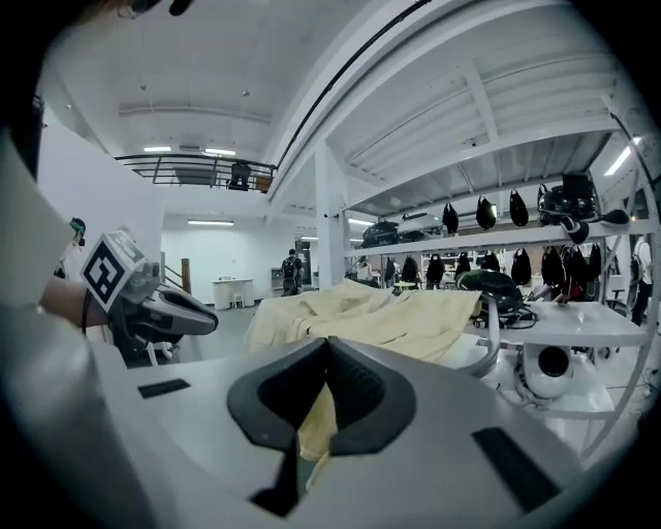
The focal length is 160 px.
<question>Estimate the camera's range to the spot at (298, 235).</question>
<answer>5.36 m</answer>
<question>What distance separates the spot at (230, 347) from the spot at (413, 267)?</question>
<answer>2.44 m</answer>
<question>Compute the depth of the spot at (413, 267) in camera coordinates.</question>
<answer>1.43 m</answer>
